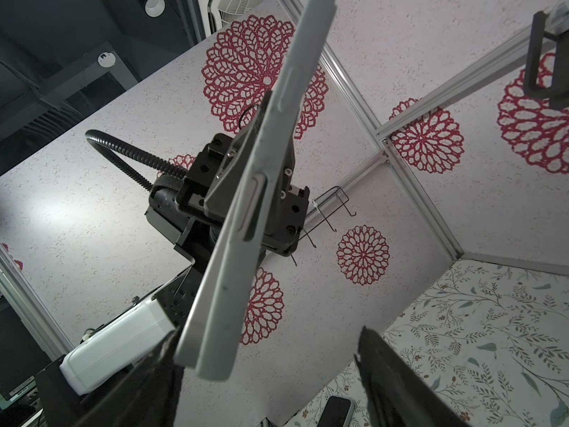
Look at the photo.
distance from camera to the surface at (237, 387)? 67.5 centimeters.
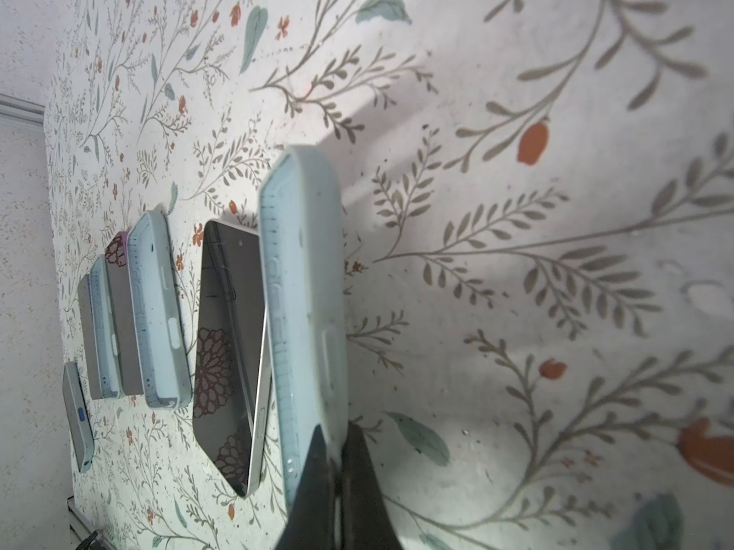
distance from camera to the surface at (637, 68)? 8.0 centimeters.
